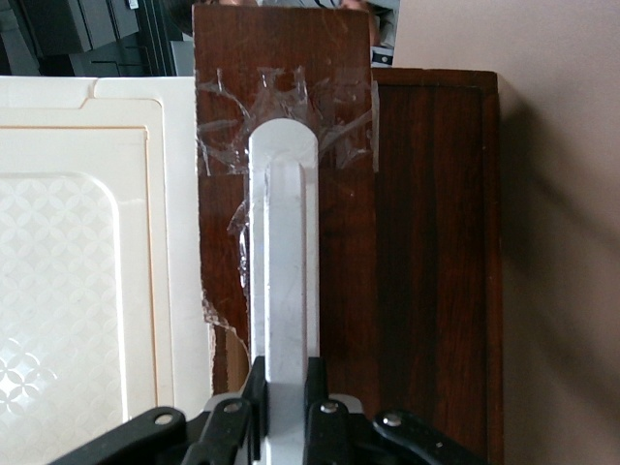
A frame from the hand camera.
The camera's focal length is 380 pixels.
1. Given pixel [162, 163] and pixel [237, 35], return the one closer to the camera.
pixel [237, 35]
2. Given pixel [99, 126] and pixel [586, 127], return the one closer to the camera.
pixel [586, 127]
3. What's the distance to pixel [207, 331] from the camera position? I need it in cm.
26.6 cm
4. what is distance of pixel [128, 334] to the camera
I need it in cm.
26.4 cm
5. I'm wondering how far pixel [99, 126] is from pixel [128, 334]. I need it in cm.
14.5 cm
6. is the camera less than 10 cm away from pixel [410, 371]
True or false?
false
